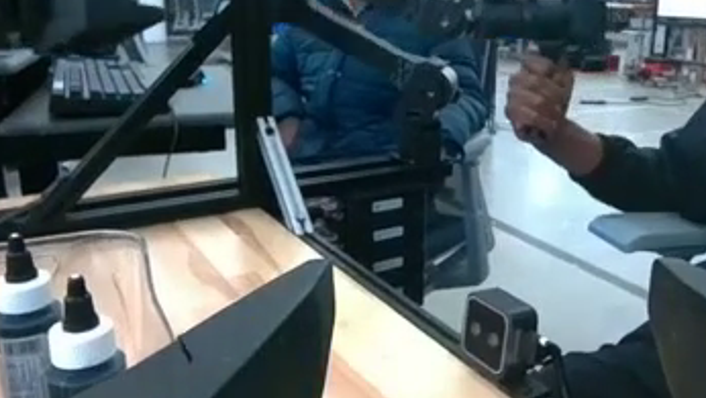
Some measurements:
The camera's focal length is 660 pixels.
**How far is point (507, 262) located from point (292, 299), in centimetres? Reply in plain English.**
As the crow flies, point (507, 262) to point (292, 299) is 263.4 cm.

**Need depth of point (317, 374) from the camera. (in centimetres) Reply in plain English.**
From where the picture was taken, point (317, 374) is about 9.7 cm away.

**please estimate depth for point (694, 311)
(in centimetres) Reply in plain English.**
Relative to the camera, point (694, 311) sits at a depth of 8.7 cm.

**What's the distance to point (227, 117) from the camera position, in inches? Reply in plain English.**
Point (227, 117) appears at a camera distance of 40.0 in.

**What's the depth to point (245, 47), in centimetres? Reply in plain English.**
Seen from the camera, point (245, 47) lies at a depth of 74.7 cm.

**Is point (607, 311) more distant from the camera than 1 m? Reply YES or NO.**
YES.

